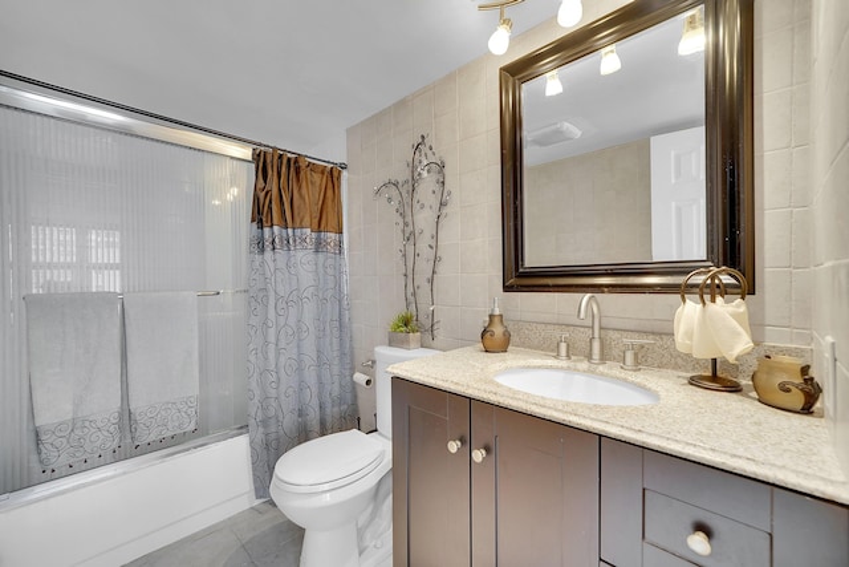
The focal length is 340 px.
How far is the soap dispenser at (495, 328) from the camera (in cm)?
132.6
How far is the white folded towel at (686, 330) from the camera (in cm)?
88.1
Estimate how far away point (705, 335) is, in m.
0.840
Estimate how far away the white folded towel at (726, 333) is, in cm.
81.2
